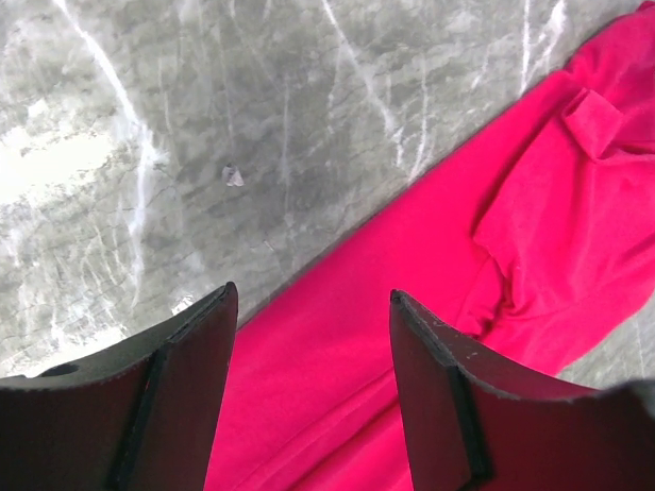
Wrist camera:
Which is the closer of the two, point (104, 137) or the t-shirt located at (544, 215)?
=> Point (104, 137)
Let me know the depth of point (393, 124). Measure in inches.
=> 9.4 in
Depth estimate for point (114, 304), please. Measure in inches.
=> 7.9 in
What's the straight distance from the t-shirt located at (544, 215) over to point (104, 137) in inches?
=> 10.3 in
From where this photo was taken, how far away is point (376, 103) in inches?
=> 9.1 in
